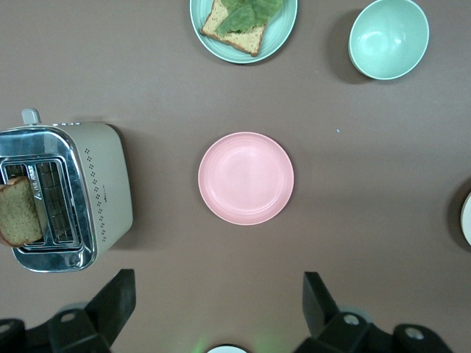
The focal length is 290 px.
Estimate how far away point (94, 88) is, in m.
0.589
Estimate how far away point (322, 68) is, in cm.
56.0
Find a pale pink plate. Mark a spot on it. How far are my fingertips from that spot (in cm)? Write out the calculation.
Where the fingertips would meet: at (219, 287), depth ≈ 16.4 cm
Pale pink plate: at (246, 178), depth ≈ 61.2 cm
Forward = object depth − fingertip depth = 61.2 − 16.4 = 44.8 cm
Right of the fingertips ≈ 2.8 cm
Down from the fingertips ≈ -6.5 cm
Straight-line distance = √(forward² + right² + down²) = √(44.8² + 2.8² + (-6.5)²) = 45.4 cm
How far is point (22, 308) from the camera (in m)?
0.714
